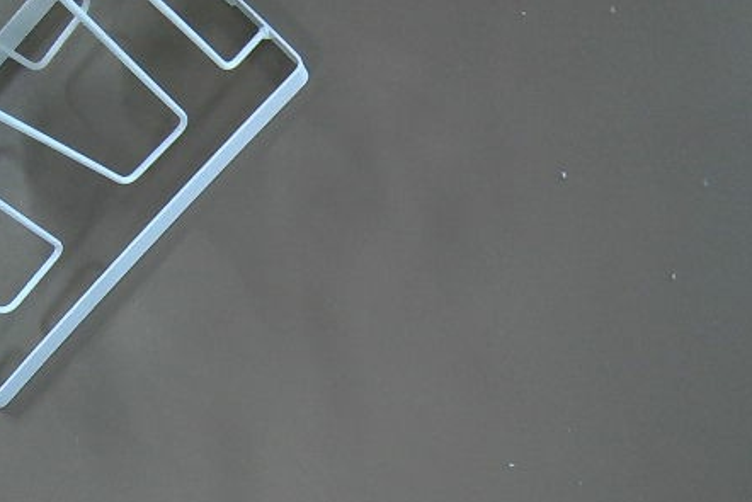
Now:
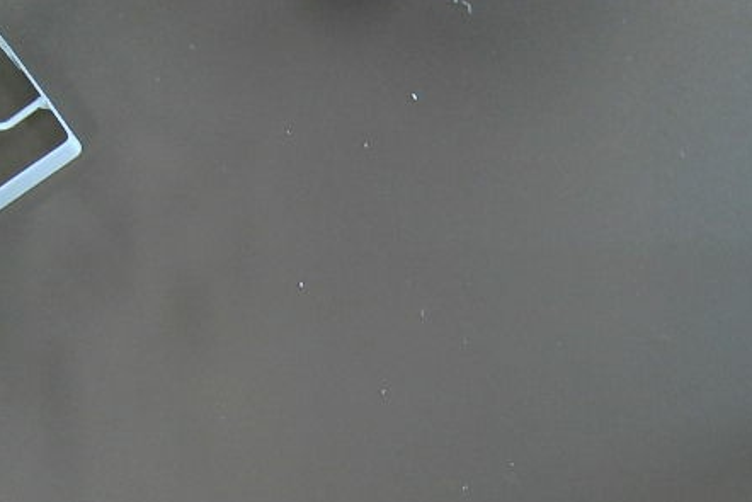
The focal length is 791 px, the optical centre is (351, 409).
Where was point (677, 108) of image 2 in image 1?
out of view
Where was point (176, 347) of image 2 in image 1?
[439, 265]
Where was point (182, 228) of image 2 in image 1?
[427, 139]
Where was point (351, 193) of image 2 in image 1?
[605, 66]
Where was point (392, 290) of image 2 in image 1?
[668, 163]
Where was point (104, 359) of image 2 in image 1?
[367, 289]
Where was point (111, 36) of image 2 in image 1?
out of view
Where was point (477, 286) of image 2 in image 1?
out of view
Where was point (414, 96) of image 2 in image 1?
out of view
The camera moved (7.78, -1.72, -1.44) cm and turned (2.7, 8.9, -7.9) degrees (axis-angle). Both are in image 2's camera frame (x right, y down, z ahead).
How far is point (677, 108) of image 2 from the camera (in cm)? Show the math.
Same point in image 1: out of view, so can't triangulate
Depth ≈ 39.9 cm
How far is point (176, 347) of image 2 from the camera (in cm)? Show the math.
Same point in image 1: (439, 265)
Lens distortion: small
With the camera's turn undone = (439, 265) rotated by (-2.7, -8.9, 7.9) degrees = (332, 309)
Parallax in x = 332 − 176 = 156 px
Pixels from centre = 332 − 351 = -19 px
Depth = (focal length × move right − pixels from centre × move ahead) / parallax = (791 × 7.78 − (-19) × (-1.44)) / 156 = (6153.98 − 27.36) / 156 = 6126.62 / 156 = 39.3 cm
